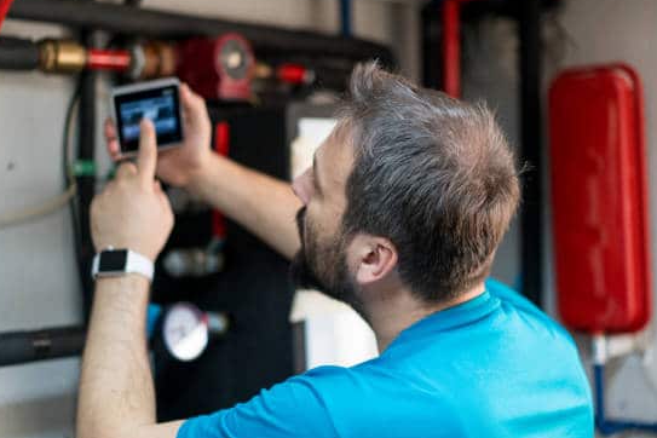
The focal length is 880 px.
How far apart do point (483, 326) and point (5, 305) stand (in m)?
0.73

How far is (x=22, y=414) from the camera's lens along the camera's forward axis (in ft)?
4.42

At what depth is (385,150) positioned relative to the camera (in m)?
1.00

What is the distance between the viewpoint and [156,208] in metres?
1.19

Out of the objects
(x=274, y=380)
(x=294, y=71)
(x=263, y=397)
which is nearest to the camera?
(x=263, y=397)

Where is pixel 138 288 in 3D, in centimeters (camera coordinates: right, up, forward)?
(-24, -9, 113)

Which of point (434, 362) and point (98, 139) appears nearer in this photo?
point (434, 362)

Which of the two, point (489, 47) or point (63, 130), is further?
point (489, 47)

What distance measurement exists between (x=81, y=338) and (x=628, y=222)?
111cm

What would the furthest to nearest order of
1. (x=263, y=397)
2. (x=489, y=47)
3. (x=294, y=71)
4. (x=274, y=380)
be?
(x=489, y=47) > (x=294, y=71) > (x=274, y=380) > (x=263, y=397)

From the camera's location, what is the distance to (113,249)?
116 centimetres

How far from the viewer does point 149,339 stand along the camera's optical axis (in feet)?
4.40

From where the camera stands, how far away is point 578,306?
6.10 feet

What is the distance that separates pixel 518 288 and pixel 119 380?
121 centimetres

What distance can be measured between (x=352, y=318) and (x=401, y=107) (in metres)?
0.47

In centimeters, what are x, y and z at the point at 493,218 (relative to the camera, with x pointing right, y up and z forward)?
(20, 0, 104)

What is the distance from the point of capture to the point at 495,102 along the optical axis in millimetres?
2044

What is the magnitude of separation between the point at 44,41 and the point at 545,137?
115 centimetres

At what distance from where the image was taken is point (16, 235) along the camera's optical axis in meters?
1.34

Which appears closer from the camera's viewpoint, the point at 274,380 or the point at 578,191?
the point at 274,380

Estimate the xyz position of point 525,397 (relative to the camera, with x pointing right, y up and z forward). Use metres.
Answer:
(0.23, -0.20, 1.00)

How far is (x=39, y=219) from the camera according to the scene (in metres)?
1.37

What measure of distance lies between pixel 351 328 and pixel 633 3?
99 centimetres
